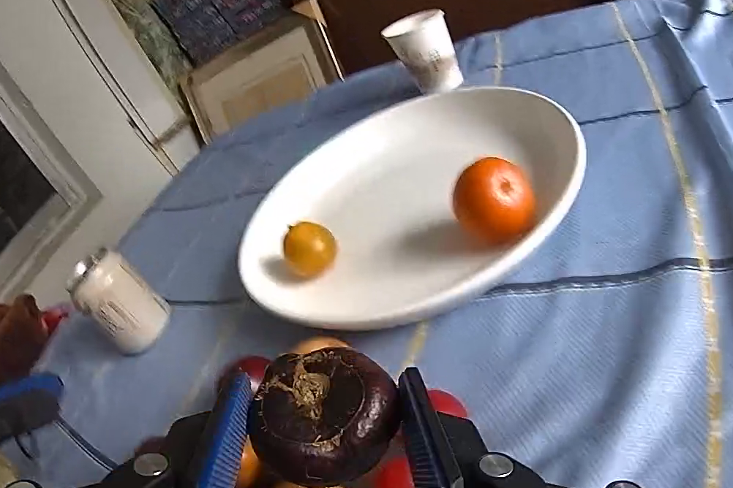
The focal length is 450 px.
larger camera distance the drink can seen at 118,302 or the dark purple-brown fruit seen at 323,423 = the drink can
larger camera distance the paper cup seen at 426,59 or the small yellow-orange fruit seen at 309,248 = the paper cup
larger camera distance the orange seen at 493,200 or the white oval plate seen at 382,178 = the white oval plate
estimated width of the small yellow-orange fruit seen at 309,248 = 3.7 centimetres
